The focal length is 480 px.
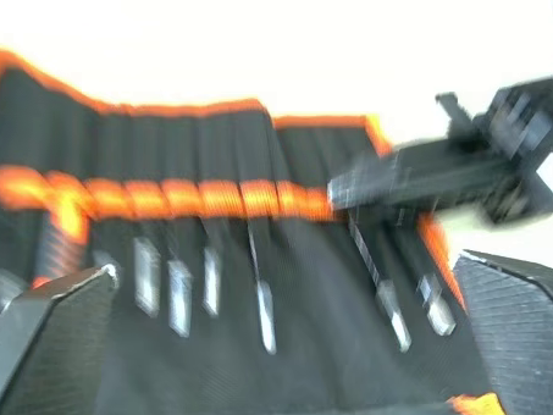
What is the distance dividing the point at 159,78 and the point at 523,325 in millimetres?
231

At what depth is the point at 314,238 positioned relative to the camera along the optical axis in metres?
0.230

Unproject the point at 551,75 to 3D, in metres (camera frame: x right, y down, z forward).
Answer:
(0.103, -0.050, 0.191)

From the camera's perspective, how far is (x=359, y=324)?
204 mm

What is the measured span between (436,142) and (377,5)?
0.229 m

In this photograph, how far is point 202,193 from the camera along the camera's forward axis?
0.229 metres

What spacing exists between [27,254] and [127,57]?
14.2 centimetres

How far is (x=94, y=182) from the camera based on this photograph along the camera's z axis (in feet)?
0.701

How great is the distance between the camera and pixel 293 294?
0.687 ft

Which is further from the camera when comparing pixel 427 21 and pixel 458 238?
pixel 427 21

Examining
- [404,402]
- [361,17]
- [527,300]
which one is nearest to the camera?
[527,300]

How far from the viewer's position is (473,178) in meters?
0.219

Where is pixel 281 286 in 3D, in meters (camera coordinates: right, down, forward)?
(0.002, 0.034, 0.211)

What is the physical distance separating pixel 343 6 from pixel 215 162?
22.8 cm

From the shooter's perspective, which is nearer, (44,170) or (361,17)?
(44,170)

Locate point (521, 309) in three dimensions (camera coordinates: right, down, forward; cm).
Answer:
(4.1, 1.7, 8.3)

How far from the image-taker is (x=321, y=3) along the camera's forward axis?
39.9 centimetres

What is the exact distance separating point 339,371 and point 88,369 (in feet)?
0.422

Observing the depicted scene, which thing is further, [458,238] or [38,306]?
[458,238]

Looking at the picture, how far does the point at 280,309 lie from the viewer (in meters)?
0.203

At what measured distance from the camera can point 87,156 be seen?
22.5 cm

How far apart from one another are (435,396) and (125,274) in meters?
0.134

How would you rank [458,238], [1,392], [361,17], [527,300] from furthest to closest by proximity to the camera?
1. [361,17]
2. [458,238]
3. [527,300]
4. [1,392]
